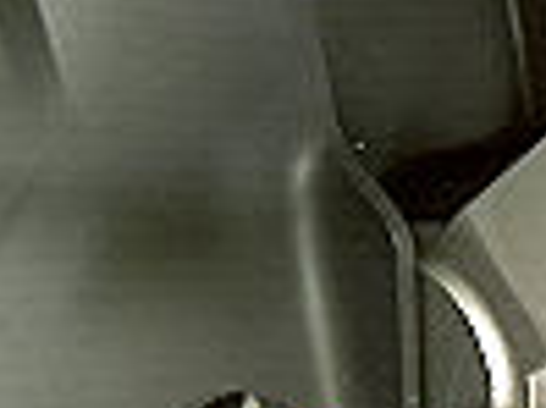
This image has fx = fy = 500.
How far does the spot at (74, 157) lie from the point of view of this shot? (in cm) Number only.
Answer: 20.3
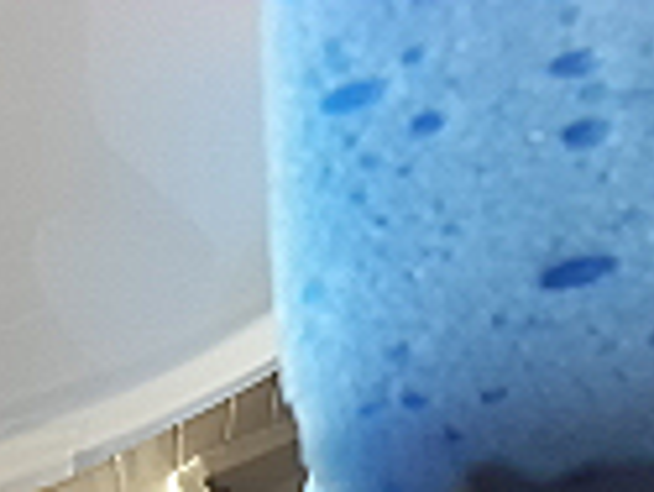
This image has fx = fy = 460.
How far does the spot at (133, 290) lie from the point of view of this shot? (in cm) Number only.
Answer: 16.7
